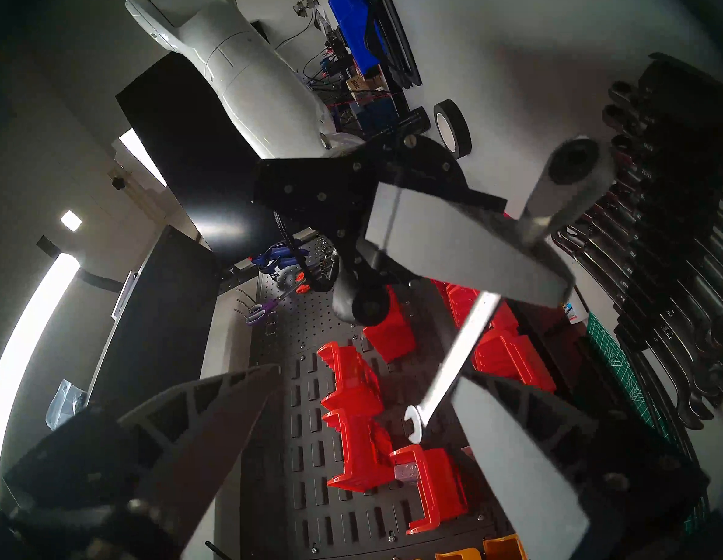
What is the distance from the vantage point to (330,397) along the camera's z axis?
0.472 meters

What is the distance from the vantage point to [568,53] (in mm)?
193

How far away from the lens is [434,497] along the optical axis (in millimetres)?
325

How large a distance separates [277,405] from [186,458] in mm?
701

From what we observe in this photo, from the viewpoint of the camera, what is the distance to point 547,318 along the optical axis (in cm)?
51.5

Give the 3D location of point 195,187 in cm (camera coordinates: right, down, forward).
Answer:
(-48.7, -27.5, 82.6)

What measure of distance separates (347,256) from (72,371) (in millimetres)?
1398

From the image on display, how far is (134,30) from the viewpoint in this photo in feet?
5.325

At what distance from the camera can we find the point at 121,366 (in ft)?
2.068

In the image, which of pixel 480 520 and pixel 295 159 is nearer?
pixel 295 159

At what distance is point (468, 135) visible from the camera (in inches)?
20.30

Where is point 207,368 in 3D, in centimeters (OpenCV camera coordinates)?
(-58.6, 33.3, 106.5)

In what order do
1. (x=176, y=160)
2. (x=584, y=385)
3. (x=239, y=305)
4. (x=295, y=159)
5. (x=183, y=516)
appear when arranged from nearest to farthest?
(x=183, y=516) < (x=295, y=159) < (x=584, y=385) < (x=176, y=160) < (x=239, y=305)

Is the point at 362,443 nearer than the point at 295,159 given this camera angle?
No

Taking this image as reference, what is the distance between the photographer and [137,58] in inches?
69.21

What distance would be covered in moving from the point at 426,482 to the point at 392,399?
0.252 metres

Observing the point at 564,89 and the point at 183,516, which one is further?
the point at 564,89

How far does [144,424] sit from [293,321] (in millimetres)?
809

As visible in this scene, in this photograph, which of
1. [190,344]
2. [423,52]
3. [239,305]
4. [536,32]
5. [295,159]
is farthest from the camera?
[239,305]

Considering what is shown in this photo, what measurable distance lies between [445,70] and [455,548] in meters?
0.779

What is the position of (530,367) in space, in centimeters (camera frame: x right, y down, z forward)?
(21.3, 10.9, 35.3)

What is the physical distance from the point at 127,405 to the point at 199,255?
60.4 cm

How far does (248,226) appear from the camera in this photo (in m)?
0.894
